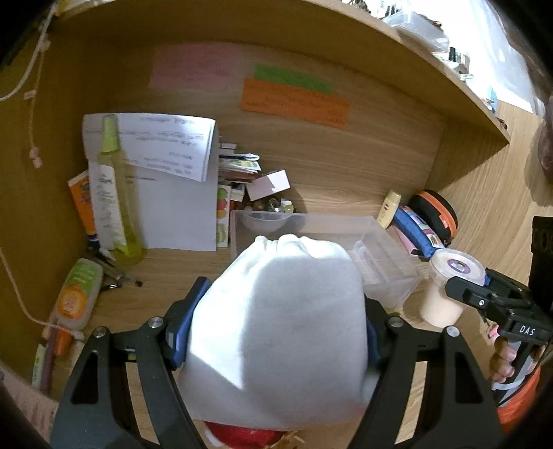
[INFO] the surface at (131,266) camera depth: 0.269 m
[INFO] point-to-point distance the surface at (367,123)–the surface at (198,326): 0.469 m
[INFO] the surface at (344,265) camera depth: 0.095 m
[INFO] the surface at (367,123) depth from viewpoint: 0.392 m
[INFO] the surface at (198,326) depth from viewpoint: 0.075 m
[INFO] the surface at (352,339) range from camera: 0.068 m
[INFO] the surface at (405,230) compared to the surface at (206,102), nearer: the surface at (206,102)
